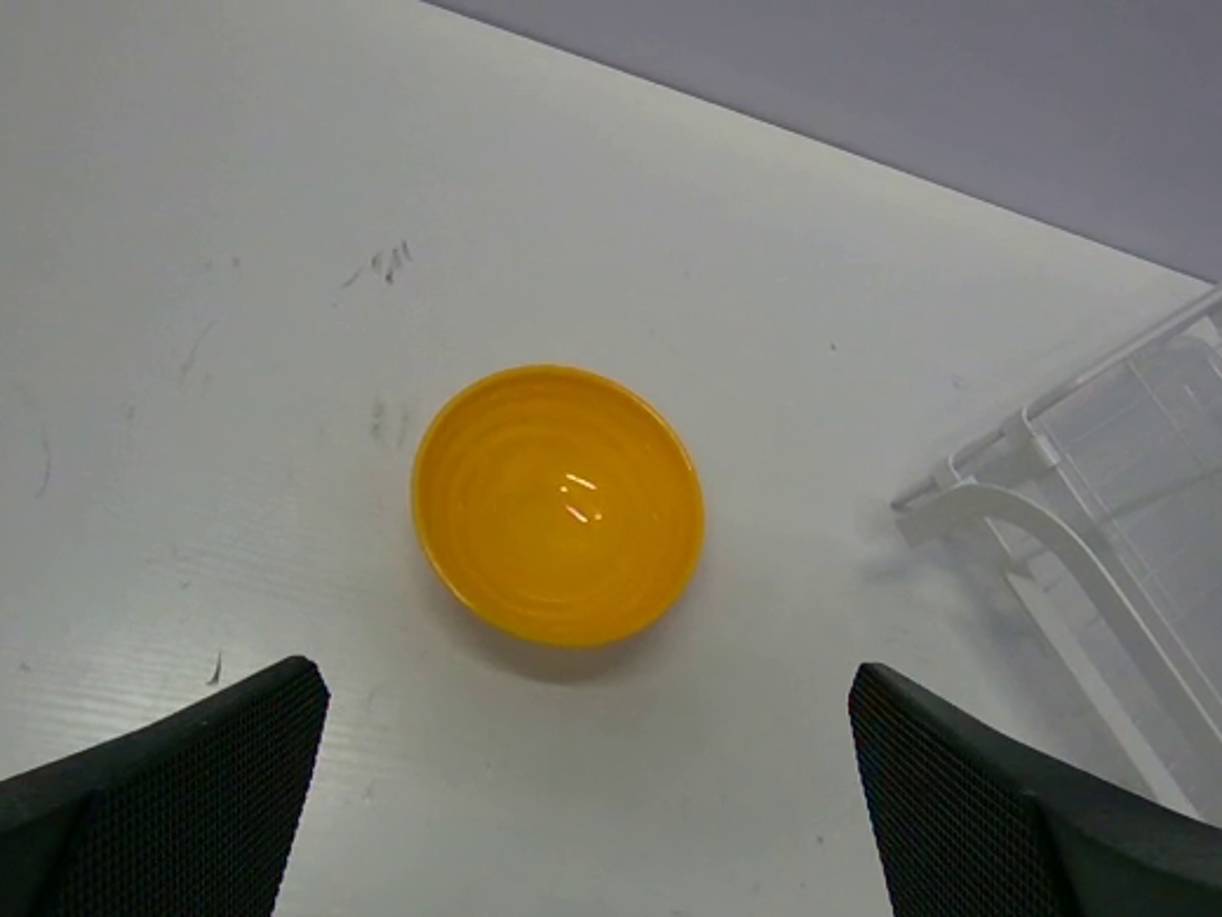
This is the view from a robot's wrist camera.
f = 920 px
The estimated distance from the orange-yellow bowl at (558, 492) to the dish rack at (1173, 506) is 0.389 m.
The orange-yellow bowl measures 0.127 m across.
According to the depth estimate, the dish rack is 0.553 m from the camera.
